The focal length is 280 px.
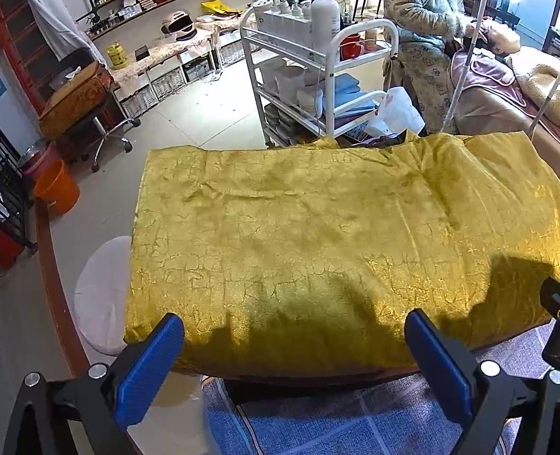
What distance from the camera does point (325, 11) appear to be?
0.553 metres

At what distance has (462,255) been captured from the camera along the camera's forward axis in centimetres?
19.8

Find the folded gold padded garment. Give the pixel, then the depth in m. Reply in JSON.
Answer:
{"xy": [341, 236], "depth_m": 0.234}

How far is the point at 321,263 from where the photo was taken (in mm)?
218

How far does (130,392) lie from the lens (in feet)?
0.204

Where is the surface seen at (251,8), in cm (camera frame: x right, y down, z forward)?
(-12.5, -84.2, 80.1)

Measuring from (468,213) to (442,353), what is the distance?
20.1cm

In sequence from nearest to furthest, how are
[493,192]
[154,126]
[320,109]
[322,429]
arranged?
[493,192] < [322,429] < [320,109] < [154,126]

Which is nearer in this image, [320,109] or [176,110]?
[320,109]

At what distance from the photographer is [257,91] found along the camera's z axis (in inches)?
44.79

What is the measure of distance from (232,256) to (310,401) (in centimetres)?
23.8

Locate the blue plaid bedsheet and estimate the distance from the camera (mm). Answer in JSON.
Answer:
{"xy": [341, 437], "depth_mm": 281}

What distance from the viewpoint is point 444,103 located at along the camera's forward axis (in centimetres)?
93.9

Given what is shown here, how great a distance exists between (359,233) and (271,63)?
3.429 feet

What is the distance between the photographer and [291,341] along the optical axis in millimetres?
193

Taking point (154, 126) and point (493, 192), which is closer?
point (493, 192)

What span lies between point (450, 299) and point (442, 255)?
0.039m

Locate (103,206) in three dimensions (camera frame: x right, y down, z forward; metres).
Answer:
(-1.117, -0.141, 1.475)

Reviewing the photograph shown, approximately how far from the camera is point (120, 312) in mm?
576
